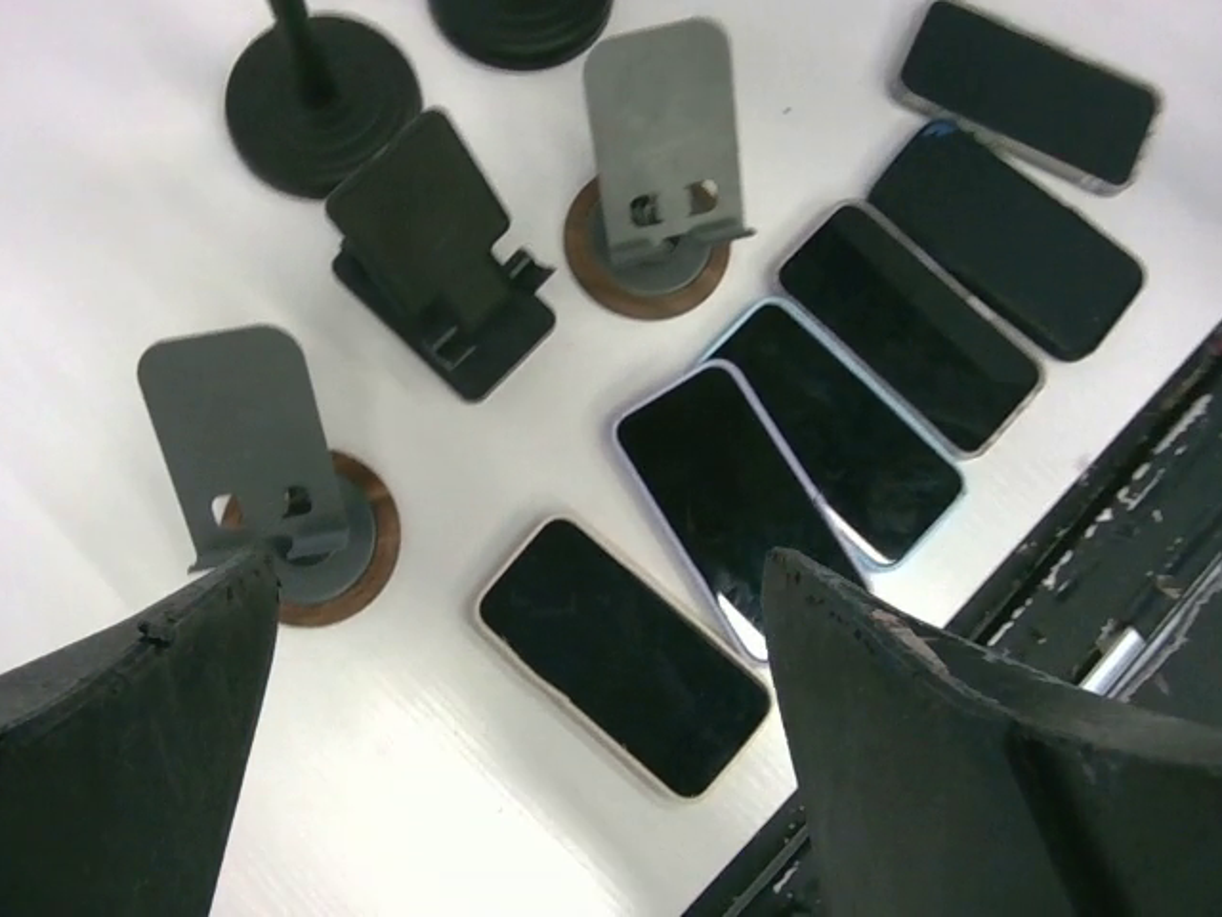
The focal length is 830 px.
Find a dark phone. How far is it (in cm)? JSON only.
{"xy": [1053, 276], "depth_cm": 45.9}
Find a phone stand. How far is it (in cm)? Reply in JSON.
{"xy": [417, 211], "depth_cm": 35.8}
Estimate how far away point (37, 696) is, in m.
0.083
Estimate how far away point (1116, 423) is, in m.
0.453
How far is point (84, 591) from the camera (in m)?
0.426
